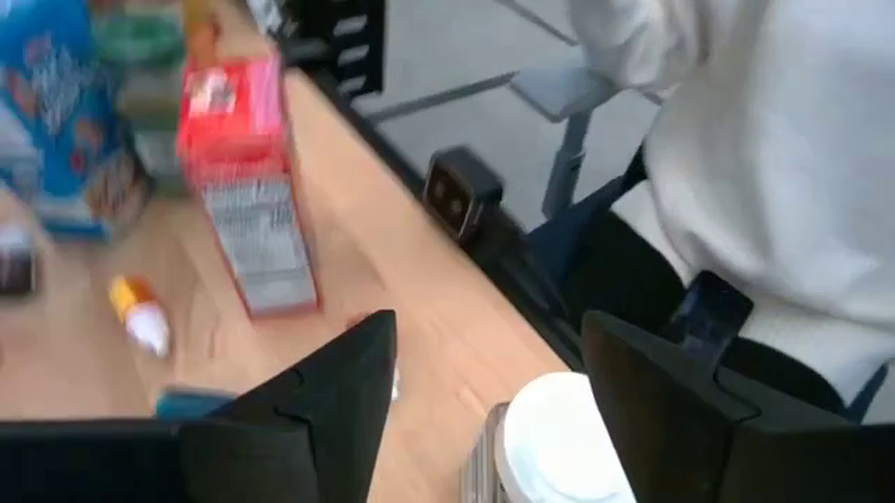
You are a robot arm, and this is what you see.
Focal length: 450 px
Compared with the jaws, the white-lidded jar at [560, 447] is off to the right.
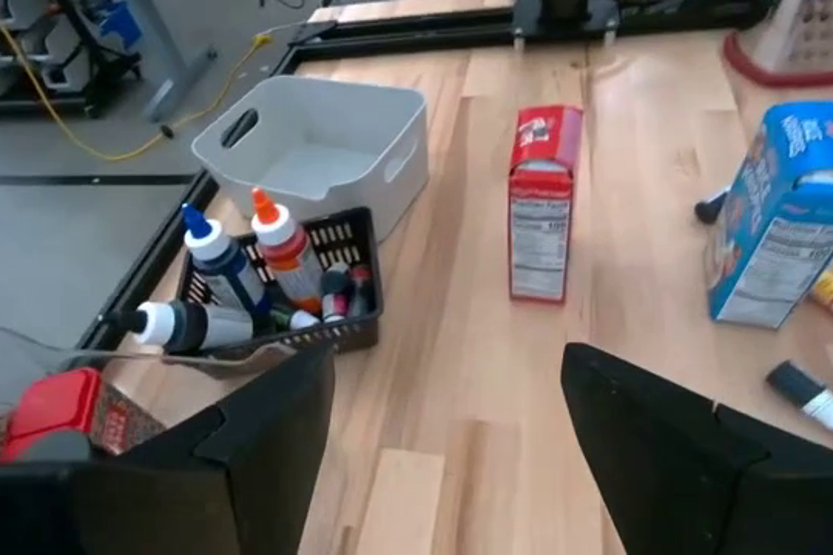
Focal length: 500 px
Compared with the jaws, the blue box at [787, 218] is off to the right.
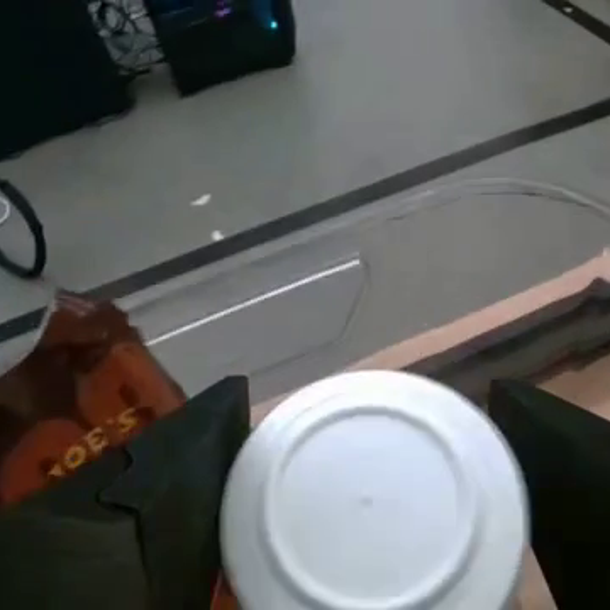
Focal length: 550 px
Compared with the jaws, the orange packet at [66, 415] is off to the left.
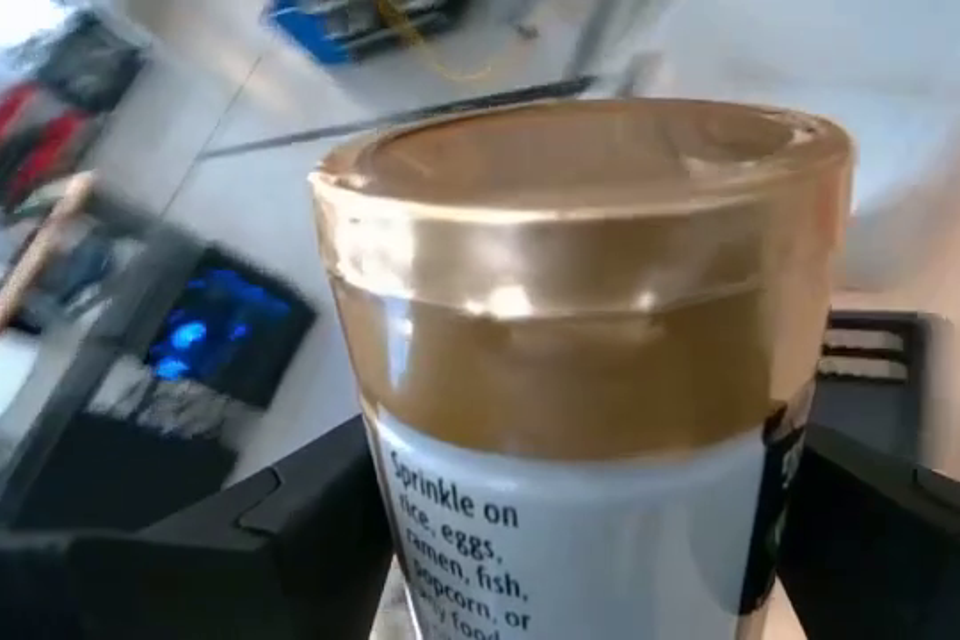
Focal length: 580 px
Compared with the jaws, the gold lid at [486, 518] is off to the left.
